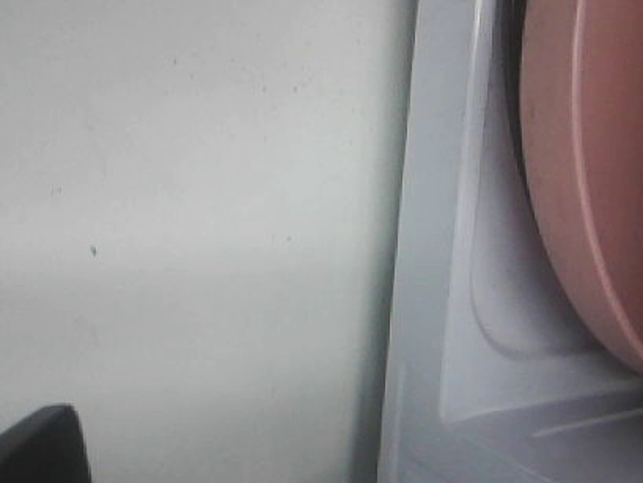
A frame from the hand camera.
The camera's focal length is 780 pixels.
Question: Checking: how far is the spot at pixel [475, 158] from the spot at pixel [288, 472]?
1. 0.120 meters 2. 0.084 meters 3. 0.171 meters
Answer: 1. 0.120 meters

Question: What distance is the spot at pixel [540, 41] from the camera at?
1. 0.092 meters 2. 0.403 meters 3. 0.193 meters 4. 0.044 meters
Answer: 3. 0.193 meters

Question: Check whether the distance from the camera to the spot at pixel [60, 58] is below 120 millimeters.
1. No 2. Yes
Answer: 1. No

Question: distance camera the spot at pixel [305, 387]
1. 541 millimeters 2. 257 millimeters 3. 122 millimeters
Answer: 2. 257 millimeters

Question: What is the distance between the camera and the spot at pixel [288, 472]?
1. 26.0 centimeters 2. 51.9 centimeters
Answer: 1. 26.0 centimeters

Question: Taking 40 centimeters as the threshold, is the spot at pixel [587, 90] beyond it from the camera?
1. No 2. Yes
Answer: 1. No

